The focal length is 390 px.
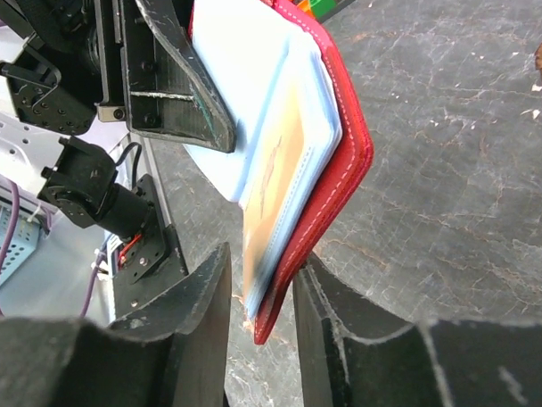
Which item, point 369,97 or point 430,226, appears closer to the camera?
point 430,226

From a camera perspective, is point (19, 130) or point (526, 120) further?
point (19, 130)

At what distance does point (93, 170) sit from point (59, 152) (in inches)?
1.62

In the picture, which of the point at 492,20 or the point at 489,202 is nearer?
the point at 489,202

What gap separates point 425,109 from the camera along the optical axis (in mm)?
351

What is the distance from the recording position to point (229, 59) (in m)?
0.181

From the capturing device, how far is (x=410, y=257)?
0.288 metres

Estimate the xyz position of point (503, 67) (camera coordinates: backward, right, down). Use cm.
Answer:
(-32.4, 19.5, -11.4)

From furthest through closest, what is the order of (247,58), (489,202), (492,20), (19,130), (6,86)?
(19,130) > (492,20) > (6,86) > (489,202) > (247,58)

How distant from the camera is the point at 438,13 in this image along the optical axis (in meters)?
0.407

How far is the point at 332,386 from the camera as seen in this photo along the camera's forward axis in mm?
70

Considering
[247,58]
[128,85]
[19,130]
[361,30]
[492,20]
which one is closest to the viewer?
[247,58]

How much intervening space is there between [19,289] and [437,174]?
760mm

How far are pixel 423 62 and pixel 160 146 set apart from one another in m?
0.444

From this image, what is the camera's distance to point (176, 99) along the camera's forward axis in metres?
0.211

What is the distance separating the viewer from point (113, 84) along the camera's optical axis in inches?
9.00

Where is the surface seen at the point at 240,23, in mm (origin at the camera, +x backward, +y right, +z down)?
(-171, -14, -80)

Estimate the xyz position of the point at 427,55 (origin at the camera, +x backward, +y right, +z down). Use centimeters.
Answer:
(-38.5, 15.6, -14.7)

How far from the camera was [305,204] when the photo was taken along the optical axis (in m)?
0.112

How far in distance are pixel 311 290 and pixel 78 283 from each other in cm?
58.5

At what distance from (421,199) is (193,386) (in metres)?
0.270

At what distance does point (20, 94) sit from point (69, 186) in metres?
0.150

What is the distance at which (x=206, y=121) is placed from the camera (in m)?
0.193
